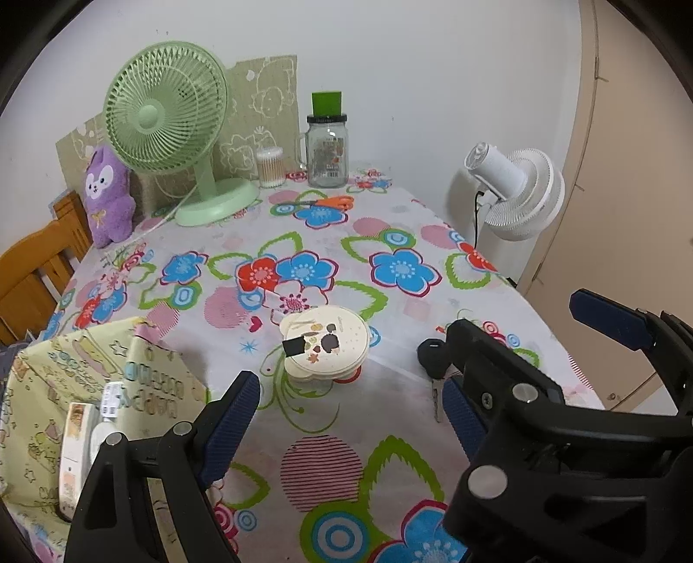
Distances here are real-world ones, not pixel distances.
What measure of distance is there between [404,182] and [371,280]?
50.1 centimetres

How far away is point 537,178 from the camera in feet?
1.589

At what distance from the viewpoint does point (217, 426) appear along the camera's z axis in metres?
0.073

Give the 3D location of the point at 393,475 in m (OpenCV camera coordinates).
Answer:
(0.030, 0.117, 0.151)

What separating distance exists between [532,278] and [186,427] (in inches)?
55.62

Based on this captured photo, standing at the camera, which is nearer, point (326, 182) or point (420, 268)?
point (420, 268)

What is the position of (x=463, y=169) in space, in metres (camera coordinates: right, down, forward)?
(0.345, -0.403, 0.680)

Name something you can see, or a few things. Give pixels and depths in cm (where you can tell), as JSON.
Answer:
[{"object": "round cream case", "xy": [325, 347], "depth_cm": 21.6}, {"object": "green fan", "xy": [169, 126], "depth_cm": 23.1}, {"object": "glass jar", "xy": [327, 152]}, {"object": "purple plush toy", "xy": [108, 195]}, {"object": "yellow fabric box", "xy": [56, 390]}]

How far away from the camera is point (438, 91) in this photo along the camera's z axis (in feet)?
1.593

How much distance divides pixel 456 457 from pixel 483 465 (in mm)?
154

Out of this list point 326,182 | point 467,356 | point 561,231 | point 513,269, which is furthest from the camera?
point 513,269

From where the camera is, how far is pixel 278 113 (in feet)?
1.441

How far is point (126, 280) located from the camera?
29.1 cm

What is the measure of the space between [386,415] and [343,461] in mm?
46

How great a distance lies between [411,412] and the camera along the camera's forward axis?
18.4cm

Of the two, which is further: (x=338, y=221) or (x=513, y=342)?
(x=338, y=221)

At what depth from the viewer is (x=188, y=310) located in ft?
0.831

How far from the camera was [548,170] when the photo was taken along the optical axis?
1.488 feet
